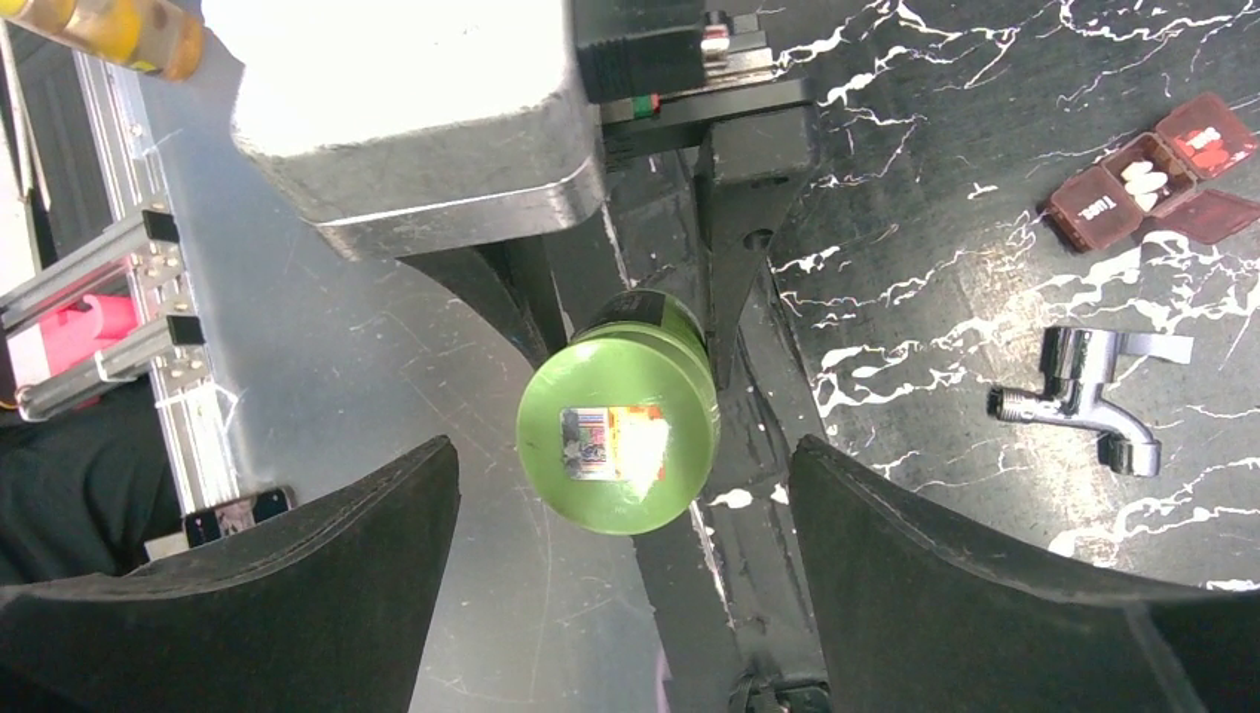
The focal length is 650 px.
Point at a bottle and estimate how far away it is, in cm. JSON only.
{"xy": [618, 401], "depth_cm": 15.6}
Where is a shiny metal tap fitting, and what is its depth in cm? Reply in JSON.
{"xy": [1082, 352], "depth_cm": 34.5}
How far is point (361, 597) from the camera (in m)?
0.093
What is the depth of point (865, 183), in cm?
40.6
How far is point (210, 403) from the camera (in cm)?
63.1
